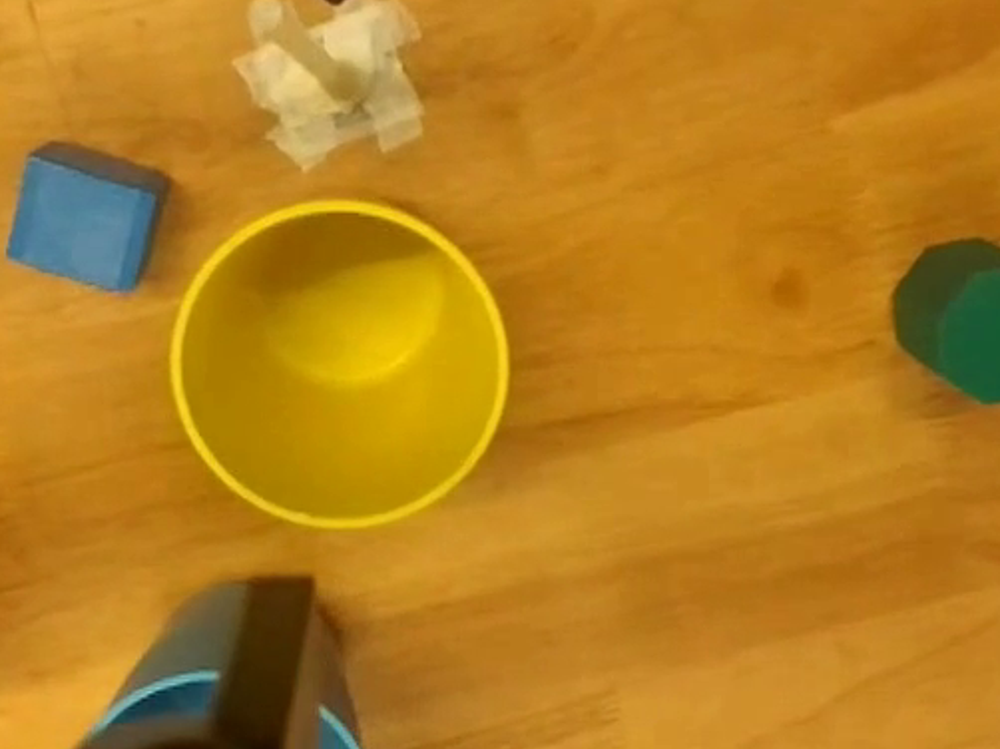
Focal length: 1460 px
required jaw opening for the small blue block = 3.5 cm
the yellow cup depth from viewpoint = 41.8 cm
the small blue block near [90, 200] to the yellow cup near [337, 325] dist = 7.9 cm
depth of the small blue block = 37.7 cm
